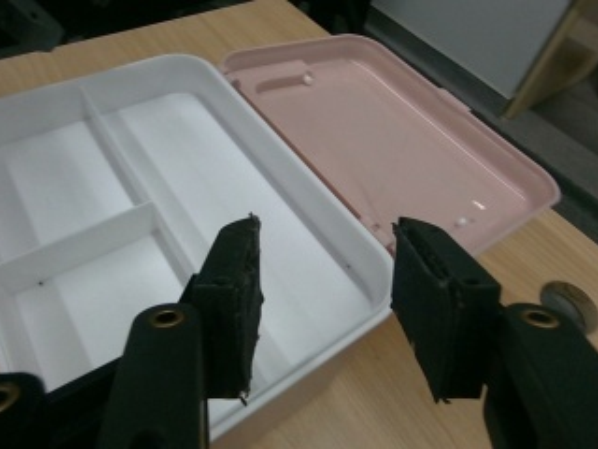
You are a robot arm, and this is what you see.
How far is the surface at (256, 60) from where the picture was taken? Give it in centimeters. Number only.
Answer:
30.8
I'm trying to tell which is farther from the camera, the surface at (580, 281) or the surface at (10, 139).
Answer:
surface at (580, 281)
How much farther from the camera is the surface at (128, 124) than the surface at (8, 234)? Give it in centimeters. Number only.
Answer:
5.5
